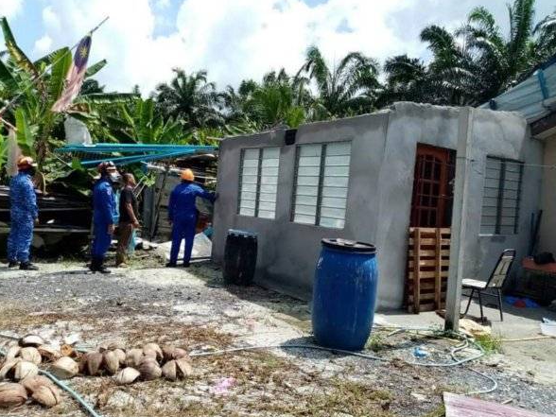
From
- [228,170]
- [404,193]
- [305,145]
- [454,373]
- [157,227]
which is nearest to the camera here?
[454,373]

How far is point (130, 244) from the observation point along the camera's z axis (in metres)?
11.8

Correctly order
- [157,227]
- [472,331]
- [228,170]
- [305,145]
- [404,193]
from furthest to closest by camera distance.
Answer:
1. [157,227]
2. [228,170]
3. [305,145]
4. [404,193]
5. [472,331]

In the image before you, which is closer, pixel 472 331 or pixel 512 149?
pixel 472 331

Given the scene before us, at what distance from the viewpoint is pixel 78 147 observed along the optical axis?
12481 mm

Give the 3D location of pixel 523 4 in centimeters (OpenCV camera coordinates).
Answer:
(1264, -1052, 2751)

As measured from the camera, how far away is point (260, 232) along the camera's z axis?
10.1 meters

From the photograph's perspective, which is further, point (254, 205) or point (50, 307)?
point (254, 205)

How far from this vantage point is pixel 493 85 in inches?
1087

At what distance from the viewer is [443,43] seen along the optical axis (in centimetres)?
2857

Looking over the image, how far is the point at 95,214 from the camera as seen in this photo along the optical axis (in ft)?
31.8

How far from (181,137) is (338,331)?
1329 cm

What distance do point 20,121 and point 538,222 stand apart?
10.4 m

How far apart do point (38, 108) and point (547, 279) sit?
11.5m

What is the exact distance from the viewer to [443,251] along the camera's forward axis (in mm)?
8216

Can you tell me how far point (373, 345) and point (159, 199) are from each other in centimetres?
995

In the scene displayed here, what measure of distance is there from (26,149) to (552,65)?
1070 cm

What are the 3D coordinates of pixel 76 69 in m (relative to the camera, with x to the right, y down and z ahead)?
(-4.18, -2.88, 11.08)

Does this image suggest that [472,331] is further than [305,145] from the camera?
No

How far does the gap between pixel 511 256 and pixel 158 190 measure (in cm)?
999

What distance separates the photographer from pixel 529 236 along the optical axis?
9982 mm

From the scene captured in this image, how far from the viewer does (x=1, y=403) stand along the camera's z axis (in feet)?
11.9

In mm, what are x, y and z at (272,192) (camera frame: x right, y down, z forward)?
(-97, -300, 9986)
